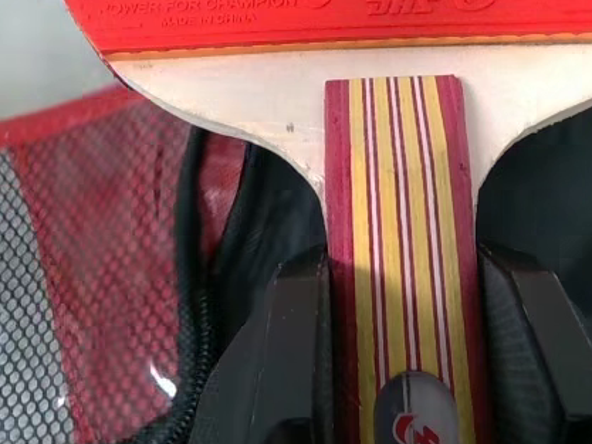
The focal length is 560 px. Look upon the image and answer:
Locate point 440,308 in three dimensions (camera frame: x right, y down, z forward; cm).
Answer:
(2.1, 1.3, 8.0)

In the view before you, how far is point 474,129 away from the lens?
9.9cm

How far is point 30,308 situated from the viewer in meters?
0.181

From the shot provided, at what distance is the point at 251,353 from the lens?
0.068 meters

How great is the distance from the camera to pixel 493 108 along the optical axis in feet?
0.329

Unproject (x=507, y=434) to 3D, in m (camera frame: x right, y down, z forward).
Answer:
(0.027, 0.028, 0.071)

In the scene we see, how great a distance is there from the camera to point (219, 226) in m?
0.166

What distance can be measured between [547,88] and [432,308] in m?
0.051

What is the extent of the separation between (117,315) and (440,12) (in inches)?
4.81

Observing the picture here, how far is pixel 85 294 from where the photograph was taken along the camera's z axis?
0.578 feet

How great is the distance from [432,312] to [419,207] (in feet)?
0.055

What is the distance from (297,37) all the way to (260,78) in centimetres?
1.1

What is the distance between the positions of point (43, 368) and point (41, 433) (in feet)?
0.060

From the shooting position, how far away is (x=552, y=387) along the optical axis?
5.9 centimetres

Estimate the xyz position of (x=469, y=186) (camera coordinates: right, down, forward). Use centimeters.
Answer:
(2.8, -0.6, 8.9)

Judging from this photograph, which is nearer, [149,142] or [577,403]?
[577,403]

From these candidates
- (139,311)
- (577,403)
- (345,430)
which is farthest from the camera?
(139,311)

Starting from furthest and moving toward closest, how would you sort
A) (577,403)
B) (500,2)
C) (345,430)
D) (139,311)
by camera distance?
(139,311), (500,2), (345,430), (577,403)

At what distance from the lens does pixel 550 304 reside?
67 millimetres

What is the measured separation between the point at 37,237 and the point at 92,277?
29 millimetres

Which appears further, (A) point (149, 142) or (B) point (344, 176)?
(A) point (149, 142)

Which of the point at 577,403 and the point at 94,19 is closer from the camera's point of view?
the point at 577,403

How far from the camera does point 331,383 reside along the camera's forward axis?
0.074m
